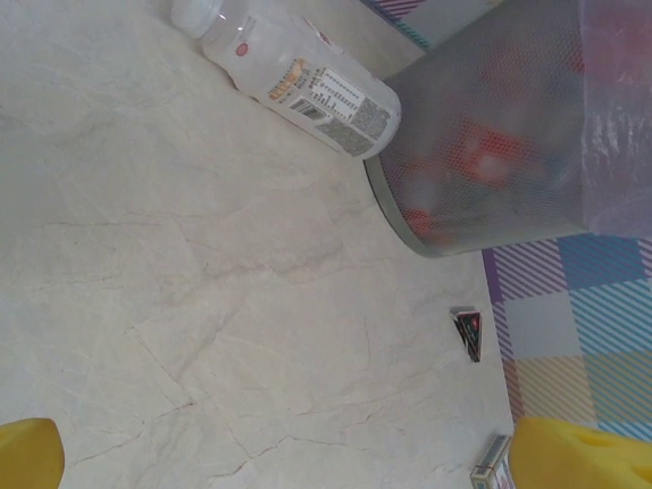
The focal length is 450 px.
(1) Going 50 cm along the direction the fingers point: short of the translucent grey-purple bin near x=516, y=137 still? Reply YES or NO.
Solution: NO
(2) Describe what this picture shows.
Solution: A mesh bin with a translucent bag, a white bottle and a couple of small items sit on a pale marble-patterned surface beside a colourful checked pattern, with yellow gripper tips at the bottom corners.
(3) Where does the translucent grey-purple bin near x=516, y=137 sit laterally compared with the fingertips?
Solution: That's 18.3 cm to the right.
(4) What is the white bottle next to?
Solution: The mesh bin
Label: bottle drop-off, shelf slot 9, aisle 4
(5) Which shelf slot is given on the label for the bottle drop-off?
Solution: The label gives shelf slot 9.
(6) vertical offset, wrist-cam image, gripper line to the translucent grey-purple bin near x=516, y=137
Solution: 1.7 cm up relative to the gripper axis.
